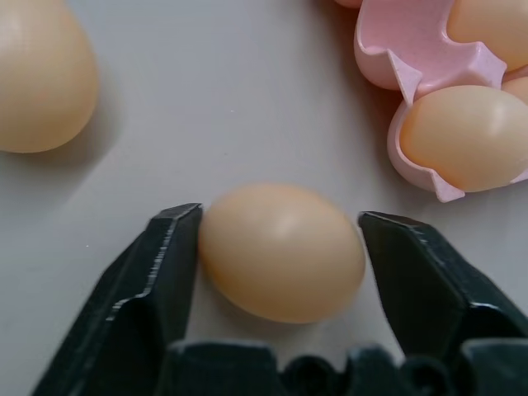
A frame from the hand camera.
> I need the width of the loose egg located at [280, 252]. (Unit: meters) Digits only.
0.046
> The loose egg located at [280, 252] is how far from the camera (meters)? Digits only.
0.078
